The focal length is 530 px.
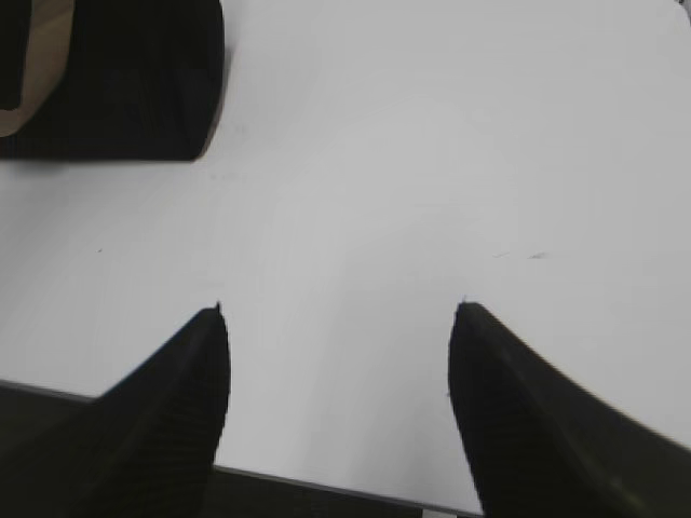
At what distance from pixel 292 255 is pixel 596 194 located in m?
0.198

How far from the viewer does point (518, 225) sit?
12.99 inches

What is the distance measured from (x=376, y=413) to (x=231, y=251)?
0.422 ft

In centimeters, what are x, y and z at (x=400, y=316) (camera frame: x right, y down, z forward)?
(3.0, 4.4, 30.1)

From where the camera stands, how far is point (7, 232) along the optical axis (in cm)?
33.1

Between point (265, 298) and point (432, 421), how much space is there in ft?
0.376

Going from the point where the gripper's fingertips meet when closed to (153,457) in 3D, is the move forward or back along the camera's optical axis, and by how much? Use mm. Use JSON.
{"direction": "back", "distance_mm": 47}

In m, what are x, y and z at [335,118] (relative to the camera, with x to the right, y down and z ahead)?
(-0.009, -0.086, 0.375)

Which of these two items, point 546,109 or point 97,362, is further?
point 546,109

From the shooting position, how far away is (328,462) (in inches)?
10.47

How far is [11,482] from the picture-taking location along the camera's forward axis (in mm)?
60

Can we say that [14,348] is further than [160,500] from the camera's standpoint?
Yes

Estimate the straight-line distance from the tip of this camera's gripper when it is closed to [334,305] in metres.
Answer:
0.185

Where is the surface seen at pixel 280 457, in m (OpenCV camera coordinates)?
(-0.034, 0.109, 0.268)

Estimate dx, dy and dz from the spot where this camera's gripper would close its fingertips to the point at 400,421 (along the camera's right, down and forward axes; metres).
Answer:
(0.028, 0.068, 0.152)

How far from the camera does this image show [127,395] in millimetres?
82

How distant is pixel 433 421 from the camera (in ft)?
0.895

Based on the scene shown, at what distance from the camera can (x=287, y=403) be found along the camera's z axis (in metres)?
0.280

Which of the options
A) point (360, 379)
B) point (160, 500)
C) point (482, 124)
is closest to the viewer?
point (160, 500)

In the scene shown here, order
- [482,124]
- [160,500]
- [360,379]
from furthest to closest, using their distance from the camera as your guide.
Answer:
[482,124], [360,379], [160,500]

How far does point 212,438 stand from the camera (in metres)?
0.105

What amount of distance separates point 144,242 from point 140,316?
4.9cm

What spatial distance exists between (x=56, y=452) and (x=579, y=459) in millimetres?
65

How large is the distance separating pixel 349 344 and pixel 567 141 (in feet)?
0.674

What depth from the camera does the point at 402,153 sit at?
359mm

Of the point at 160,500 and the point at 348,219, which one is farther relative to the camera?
the point at 348,219

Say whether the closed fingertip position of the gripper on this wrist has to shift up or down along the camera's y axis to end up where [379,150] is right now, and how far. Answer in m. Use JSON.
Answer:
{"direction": "up", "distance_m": 0.086}
